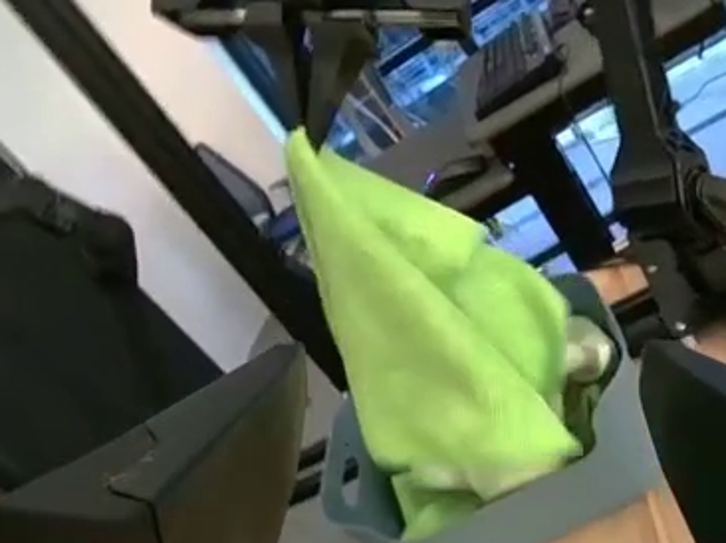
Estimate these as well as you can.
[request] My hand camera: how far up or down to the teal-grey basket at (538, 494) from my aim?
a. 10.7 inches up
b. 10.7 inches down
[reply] b. 10.7 inches down
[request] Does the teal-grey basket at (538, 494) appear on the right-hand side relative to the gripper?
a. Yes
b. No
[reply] a. Yes
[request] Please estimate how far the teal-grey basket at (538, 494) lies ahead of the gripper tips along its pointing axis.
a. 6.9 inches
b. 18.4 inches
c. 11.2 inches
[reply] c. 11.2 inches
